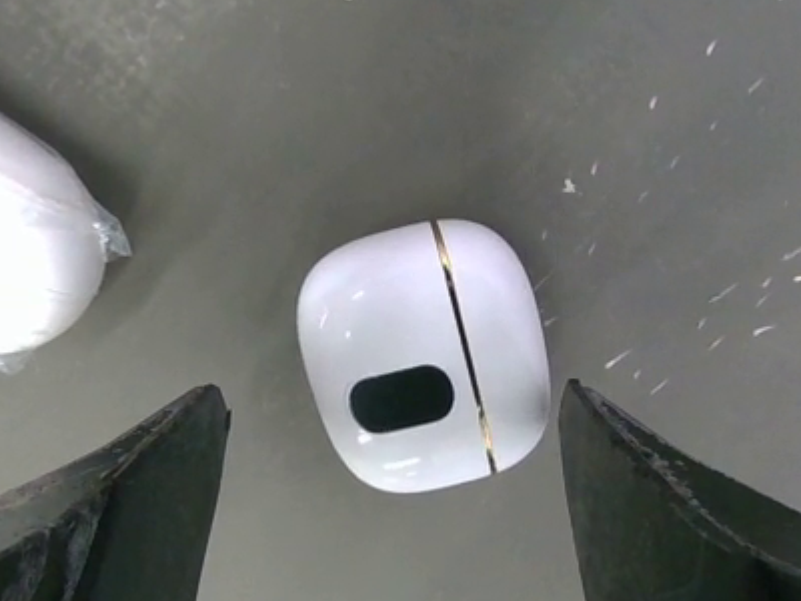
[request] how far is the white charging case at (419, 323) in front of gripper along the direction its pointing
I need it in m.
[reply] 0.005 m
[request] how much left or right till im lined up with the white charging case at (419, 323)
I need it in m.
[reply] right: 0.005 m
